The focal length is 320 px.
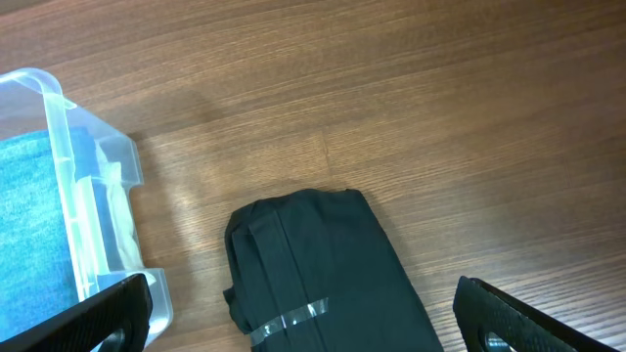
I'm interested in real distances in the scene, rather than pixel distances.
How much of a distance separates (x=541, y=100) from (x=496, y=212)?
146 mm

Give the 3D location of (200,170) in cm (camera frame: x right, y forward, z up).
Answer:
(-13.2, 38.0, 0.5)

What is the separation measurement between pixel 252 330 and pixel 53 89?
271mm

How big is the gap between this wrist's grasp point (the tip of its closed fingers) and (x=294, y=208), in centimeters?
22.8

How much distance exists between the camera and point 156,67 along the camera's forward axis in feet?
1.328

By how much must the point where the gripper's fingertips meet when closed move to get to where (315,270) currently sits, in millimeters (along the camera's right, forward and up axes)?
(5, 217, -59)

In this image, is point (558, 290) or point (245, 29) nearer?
point (558, 290)

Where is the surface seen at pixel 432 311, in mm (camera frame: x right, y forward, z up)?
(133, 341, -148)

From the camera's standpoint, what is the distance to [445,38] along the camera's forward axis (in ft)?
1.274

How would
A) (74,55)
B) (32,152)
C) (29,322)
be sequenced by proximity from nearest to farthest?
(29,322)
(32,152)
(74,55)

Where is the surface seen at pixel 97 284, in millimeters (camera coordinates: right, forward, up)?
(-169, 249, -86)

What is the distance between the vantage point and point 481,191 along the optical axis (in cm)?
35.8

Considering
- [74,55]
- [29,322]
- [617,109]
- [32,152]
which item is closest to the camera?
[29,322]

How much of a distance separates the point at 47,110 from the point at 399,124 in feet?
1.114

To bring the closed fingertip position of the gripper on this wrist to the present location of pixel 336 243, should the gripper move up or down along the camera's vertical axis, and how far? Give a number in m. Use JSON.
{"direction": "down", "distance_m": 0.035}

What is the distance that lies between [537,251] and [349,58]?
1.010 feet

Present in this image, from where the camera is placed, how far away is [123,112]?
15.67 inches

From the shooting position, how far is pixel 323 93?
386 mm

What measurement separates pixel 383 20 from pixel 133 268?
0.409m

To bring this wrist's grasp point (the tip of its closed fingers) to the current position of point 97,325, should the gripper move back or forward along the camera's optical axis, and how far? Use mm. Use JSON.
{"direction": "back", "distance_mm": 25}

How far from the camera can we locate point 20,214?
0.965 ft

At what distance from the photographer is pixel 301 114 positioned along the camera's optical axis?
0.384 m

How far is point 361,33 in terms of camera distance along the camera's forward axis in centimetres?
39.6

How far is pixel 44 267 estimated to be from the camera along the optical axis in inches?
11.02

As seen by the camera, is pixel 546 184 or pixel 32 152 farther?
pixel 546 184

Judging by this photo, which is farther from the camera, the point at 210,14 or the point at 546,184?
the point at 210,14

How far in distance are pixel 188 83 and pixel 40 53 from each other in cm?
21.1
